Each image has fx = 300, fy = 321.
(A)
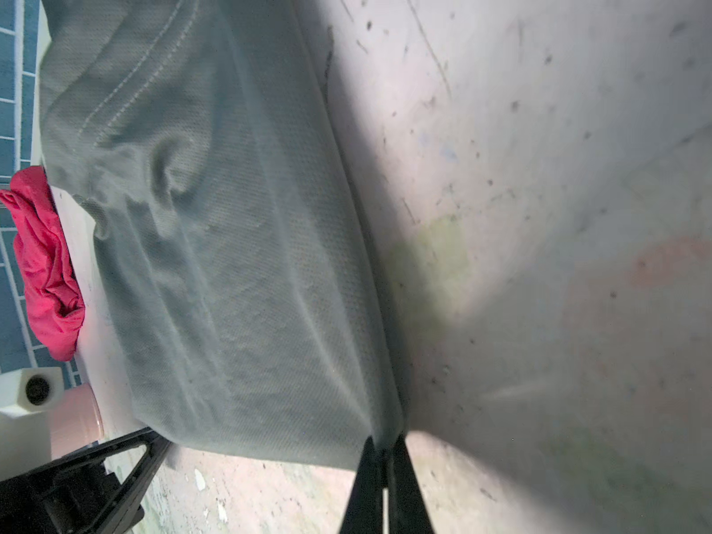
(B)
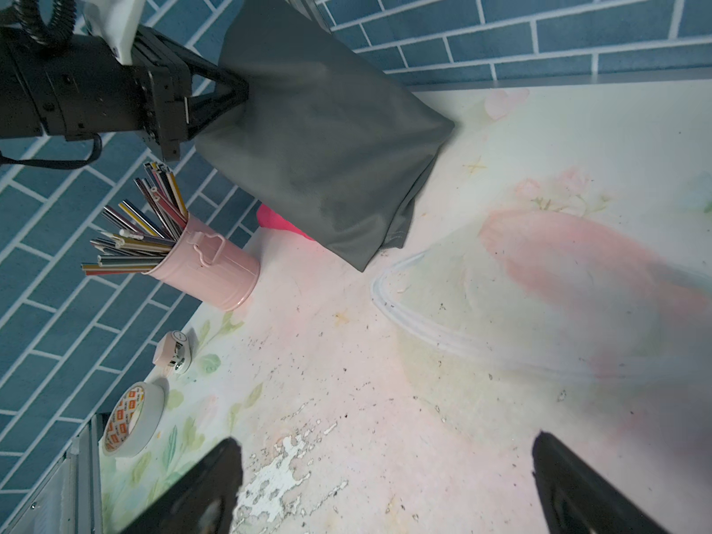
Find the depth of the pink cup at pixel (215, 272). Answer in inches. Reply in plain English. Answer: It's 16.7 inches away.
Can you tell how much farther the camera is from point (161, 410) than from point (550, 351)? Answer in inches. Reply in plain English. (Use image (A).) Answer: About 5.5 inches.
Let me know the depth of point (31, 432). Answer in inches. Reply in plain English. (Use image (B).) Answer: Its depth is about 20.0 inches.
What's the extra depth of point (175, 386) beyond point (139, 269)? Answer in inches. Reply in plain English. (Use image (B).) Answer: Depth difference is 2.9 inches.
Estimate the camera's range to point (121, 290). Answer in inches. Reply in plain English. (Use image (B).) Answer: I'd estimate 20.4 inches.
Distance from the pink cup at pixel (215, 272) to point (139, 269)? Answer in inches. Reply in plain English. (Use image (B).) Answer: I get 3.2 inches.
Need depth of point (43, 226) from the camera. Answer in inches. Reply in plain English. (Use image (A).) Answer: Somewhere near 17.8 inches.
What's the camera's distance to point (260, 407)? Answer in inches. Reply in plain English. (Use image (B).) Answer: Estimated at 13.5 inches.
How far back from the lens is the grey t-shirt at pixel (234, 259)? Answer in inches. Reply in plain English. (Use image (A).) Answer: The grey t-shirt at pixel (234, 259) sits about 4.7 inches away.
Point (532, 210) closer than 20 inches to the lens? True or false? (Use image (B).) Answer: True
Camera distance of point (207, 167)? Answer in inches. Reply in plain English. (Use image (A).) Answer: 4.7 inches from the camera.
